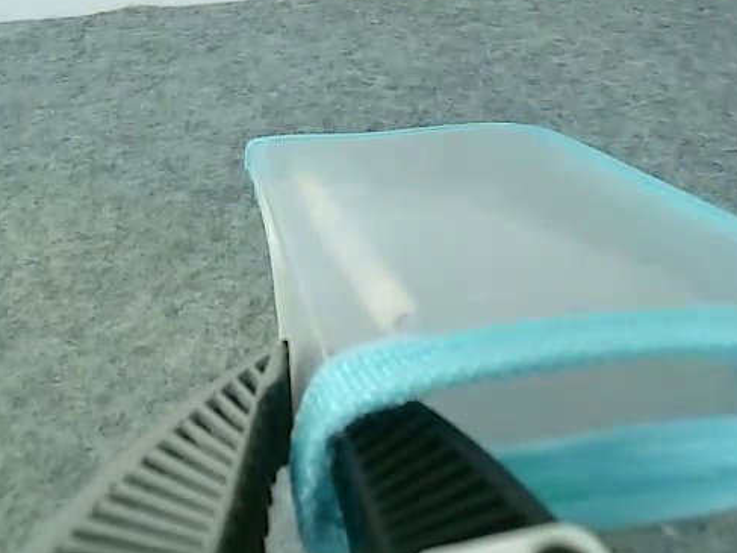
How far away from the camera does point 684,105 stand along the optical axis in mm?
275

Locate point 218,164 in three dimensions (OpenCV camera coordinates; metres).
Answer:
(-0.060, -0.045, 0.273)

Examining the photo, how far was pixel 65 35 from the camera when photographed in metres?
0.343

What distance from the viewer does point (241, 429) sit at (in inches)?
4.12

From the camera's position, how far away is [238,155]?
276 mm

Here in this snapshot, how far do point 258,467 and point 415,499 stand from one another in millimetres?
24

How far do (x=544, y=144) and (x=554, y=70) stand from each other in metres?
0.056

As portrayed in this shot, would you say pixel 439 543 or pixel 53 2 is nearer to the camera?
pixel 439 543

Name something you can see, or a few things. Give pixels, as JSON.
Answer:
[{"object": "pouch", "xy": [492, 352]}]

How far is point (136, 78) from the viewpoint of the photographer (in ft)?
1.033

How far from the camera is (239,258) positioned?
0.241m

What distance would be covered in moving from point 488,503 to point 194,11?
0.329 meters

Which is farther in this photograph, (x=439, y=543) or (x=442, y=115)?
(x=442, y=115)

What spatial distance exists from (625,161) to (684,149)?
2.4cm

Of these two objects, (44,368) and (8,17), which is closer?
(44,368)

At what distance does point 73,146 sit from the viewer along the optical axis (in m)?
0.287

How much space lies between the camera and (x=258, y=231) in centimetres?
24.9

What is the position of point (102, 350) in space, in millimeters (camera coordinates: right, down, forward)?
(-86, 24, 223)
